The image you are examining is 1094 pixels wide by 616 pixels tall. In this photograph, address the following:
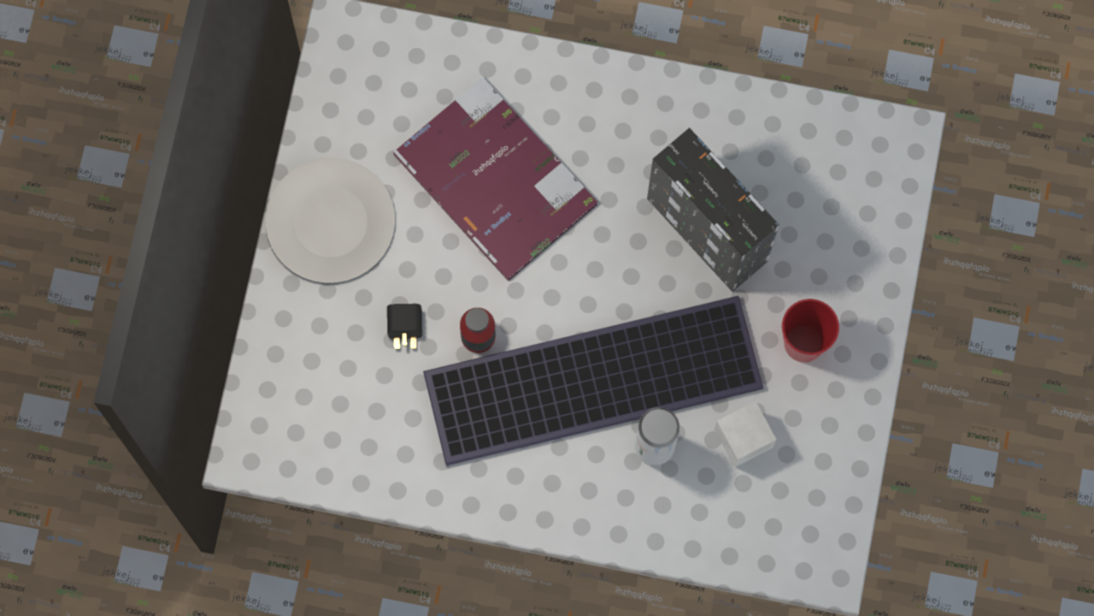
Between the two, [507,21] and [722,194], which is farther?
[507,21]

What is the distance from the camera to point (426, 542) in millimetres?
4463

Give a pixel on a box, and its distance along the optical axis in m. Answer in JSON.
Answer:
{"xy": [711, 210], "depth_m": 3.755}

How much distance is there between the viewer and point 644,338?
3.902 m

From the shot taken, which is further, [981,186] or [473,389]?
[981,186]

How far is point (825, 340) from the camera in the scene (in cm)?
389.0

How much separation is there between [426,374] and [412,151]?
308mm

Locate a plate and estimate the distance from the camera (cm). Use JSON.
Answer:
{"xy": [330, 220], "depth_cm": 394.7}

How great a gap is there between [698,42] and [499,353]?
0.947 meters

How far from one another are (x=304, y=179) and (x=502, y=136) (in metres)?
0.273

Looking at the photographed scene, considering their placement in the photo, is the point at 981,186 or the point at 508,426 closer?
the point at 508,426

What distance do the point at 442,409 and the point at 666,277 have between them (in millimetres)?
352

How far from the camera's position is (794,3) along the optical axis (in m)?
4.668

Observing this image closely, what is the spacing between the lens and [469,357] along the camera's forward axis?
12.824 ft

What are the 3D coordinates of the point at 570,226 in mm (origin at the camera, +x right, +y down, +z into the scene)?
(32, -110, 3950)

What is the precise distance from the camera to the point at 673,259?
3.942 m

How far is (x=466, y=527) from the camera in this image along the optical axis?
12.649 feet

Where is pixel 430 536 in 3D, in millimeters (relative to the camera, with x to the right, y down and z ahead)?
(-178, 349, 4465)

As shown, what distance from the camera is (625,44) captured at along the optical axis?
183.09 inches
